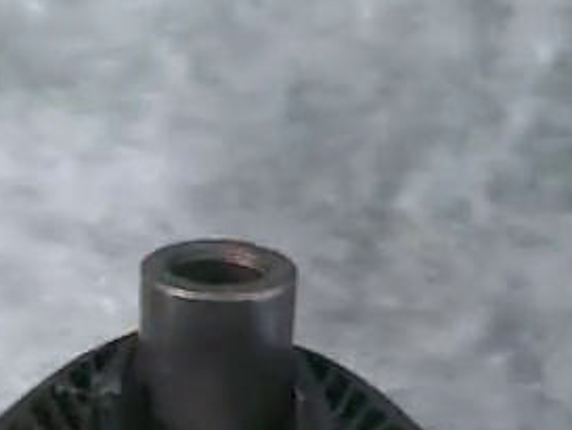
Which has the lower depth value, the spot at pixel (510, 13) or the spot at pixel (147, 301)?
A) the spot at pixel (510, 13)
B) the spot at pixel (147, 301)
B
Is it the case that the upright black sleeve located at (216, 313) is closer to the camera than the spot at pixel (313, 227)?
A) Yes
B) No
A
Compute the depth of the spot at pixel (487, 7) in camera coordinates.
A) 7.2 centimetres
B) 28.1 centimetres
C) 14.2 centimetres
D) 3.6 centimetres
C
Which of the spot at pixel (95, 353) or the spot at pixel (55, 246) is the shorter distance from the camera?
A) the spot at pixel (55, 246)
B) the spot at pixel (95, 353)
B
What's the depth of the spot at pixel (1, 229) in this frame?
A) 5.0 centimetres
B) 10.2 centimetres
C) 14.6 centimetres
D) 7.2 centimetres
C
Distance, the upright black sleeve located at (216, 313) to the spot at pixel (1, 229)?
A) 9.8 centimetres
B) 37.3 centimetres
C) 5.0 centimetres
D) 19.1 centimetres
C
